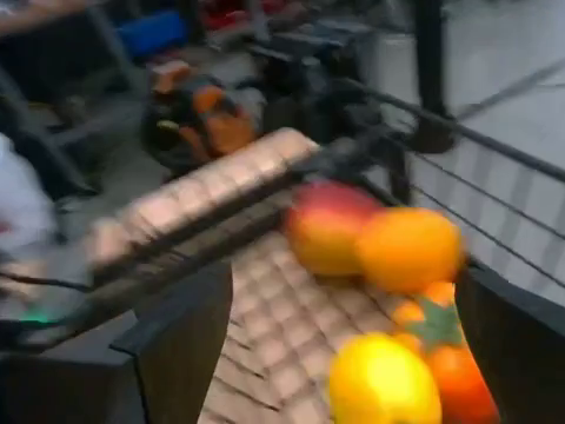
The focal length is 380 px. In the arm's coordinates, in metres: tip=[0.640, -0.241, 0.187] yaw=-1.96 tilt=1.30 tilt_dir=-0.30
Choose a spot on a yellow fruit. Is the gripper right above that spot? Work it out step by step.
Yellow fruit: at (381, 377)
Going straight down, the gripper lands at: (393, 408)
Gap right in the picture ~ -0.003 m
Gap up in the picture ~ 0.012 m
Picture right, in the arm's axes = (cos(yaw), sin(yaw)) = (cos(-1.96), sin(-1.96)) = (-0.379, -0.925)
Picture up, in the arm's axes = (-sin(yaw), cos(yaw)) = (0.925, -0.379)
Move = gap right * picture right + gap up * picture up = -0.003 * (-0.379, -0.925) + 0.012 * (0.925, -0.379) = (0.012, -0.002) m
New position = tip + move = (0.640, -0.241) + (0.012, -0.002) = (0.652, -0.243) m
Length of the move = sqrt(0.012**2 + (-0.002)**2) = 0.012 m
Lined up (within 0.02 m)? 0.012 < 0.02, so yes
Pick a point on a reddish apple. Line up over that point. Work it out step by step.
Reddish apple: at (328, 224)
Going straight down, the gripper lands at: (393, 408)
Gap right in the picture ~ -0.027 m
Gap up in the picture ~ 0.151 m
Picture right, in the arm's axes = (cos(yaw), sin(yaw)) = (cos(-1.96), sin(-1.96)) = (-0.379, -0.925)
Picture up, in the arm's axes = (-sin(yaw), cos(yaw)) = (0.925, -0.379)
Move = gap right * picture right + gap up * picture up = -0.027 * (-0.379, -0.925) + 0.151 * (0.925, -0.379) = (0.150, -0.032) m
New position = tip + move = (0.640, -0.241) + (0.150, -0.032) = (0.790, -0.273) m
Length of the move = sqrt(0.150**2 + (-0.032)**2) = 0.153 m
Already lined up (within 0.02 m)? 0.153 >= 0.02, so no
